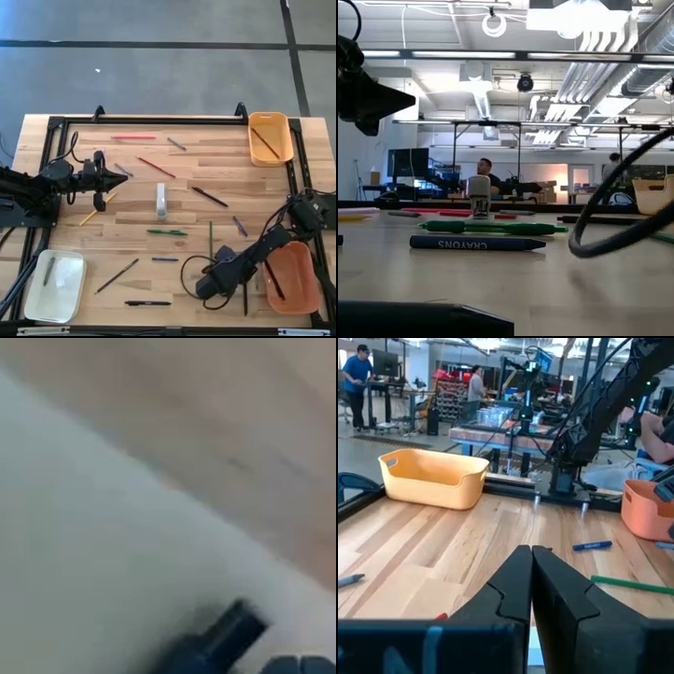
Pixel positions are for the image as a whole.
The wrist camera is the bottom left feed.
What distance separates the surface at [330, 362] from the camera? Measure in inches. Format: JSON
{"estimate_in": 3.5}

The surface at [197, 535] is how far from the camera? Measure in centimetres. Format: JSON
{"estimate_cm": 9.5}

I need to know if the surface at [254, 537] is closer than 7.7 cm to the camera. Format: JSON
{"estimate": false}

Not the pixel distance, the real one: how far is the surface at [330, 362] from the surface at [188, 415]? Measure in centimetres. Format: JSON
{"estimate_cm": 2.1}

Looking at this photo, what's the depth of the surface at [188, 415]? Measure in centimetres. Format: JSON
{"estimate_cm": 8.6}

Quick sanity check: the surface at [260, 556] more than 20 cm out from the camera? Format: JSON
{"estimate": false}

